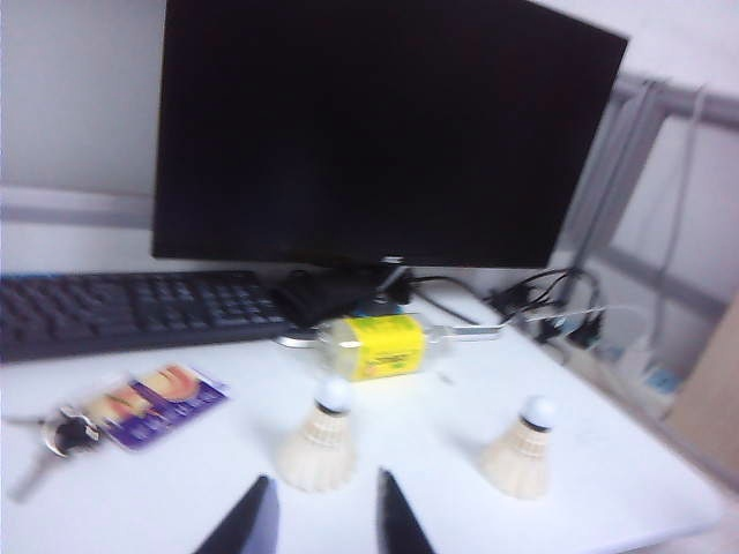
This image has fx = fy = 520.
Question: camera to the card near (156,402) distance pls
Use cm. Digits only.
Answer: 44.7

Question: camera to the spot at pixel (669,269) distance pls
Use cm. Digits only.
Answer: 85.3

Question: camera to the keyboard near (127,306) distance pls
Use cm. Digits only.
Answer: 53.1

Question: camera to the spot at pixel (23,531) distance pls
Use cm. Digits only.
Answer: 32.4

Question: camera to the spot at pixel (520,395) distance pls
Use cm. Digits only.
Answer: 60.9

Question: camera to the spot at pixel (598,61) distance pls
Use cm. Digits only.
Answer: 65.5

